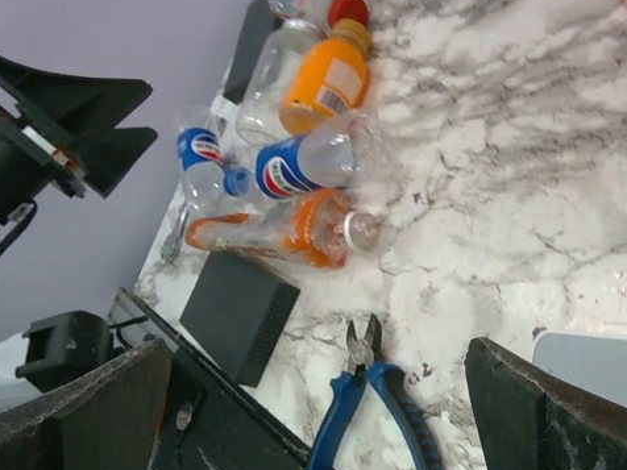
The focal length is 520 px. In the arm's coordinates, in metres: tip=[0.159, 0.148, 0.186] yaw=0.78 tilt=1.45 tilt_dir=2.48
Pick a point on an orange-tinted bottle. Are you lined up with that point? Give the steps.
Orange-tinted bottle: at (329, 84)
Going straight down, the gripper lands at: (581, 439)
Error right in the image ≈ -0.123 m
Error up in the image ≈ 0.322 m
Image right, in the arm's axes = (cos(yaw), sin(yaw)) = (cos(0.78), sin(0.78)) = (0.711, 0.703)
Image up, in the arm's axes = (-sin(yaw), cos(yaw)) = (-0.703, 0.711)
Move = error right × image right + error up × image up = -0.123 × (0.711, 0.703) + 0.322 × (-0.703, 0.711) = (-0.314, 0.142) m
New position = tip + move = (0.159, 0.148) + (-0.314, 0.142) = (-0.155, 0.290) m
Length of the move = √((-0.314)² + 0.142²) = 0.345 m
Lined up (within 0.02 m)? 0.345 ≥ 0.02, so no
